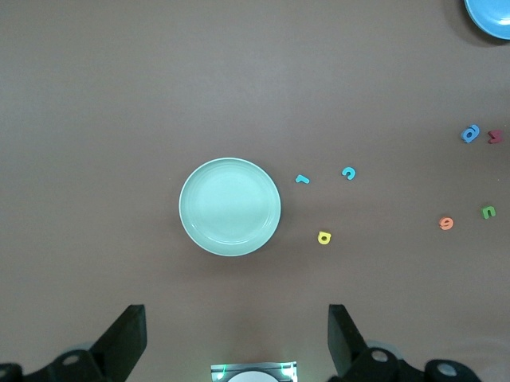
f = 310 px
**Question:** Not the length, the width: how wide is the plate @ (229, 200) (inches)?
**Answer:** About 8 inches

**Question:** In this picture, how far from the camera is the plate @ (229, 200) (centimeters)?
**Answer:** About 62 centimeters

